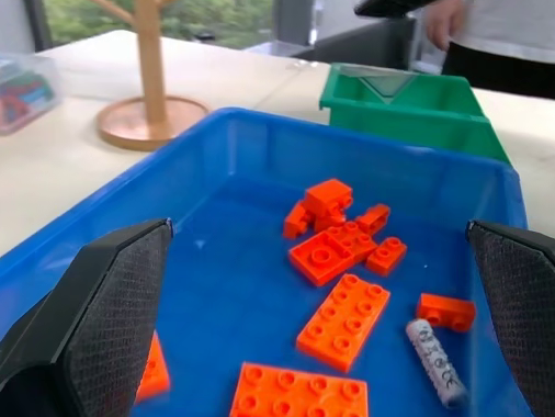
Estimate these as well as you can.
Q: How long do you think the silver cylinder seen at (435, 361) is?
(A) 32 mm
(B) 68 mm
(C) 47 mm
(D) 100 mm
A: C
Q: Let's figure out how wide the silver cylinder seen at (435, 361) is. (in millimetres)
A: 14 mm
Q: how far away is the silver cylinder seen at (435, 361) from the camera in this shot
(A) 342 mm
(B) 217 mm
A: B
